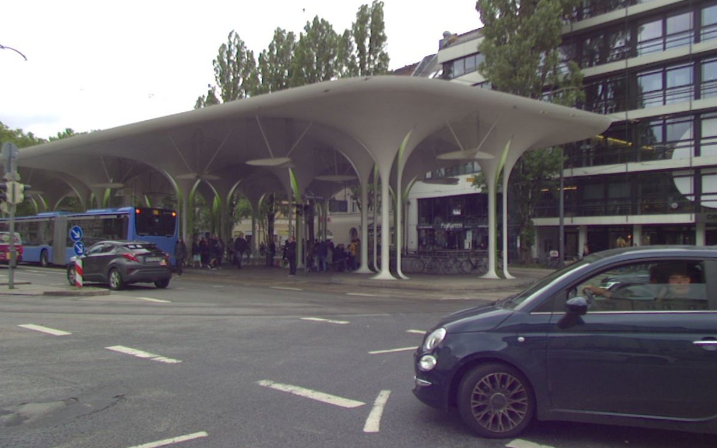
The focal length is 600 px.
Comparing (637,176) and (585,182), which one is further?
(585,182)

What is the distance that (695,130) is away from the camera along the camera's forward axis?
1578 inches

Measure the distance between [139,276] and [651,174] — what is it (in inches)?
1408

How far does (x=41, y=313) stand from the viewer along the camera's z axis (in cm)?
1338

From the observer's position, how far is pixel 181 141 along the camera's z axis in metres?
30.9

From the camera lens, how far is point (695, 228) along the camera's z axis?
41035mm

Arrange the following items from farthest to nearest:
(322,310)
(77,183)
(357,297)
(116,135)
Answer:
(77,183) > (116,135) > (357,297) > (322,310)

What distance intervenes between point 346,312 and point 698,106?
34.2m

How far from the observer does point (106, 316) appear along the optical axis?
12748 mm

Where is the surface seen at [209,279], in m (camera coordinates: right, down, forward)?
(-6.99, 2.52, 27.79)

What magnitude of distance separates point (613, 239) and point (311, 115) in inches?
1381

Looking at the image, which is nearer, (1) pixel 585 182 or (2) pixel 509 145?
(2) pixel 509 145

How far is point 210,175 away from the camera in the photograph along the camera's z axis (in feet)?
117

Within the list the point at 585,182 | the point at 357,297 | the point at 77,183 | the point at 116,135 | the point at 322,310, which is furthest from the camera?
the point at 585,182

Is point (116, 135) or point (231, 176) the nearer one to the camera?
point (116, 135)

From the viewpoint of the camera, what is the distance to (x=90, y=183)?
132 feet

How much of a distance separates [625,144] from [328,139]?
88.4 ft

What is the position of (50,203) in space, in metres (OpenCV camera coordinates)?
(-28.55, -1.85, 54.86)

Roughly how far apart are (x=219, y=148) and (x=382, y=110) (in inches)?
558

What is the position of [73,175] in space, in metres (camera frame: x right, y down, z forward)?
(-18.87, -3.11, 39.19)

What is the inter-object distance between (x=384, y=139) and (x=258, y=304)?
927 centimetres

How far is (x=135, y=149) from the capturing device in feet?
99.6

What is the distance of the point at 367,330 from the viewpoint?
11.4m
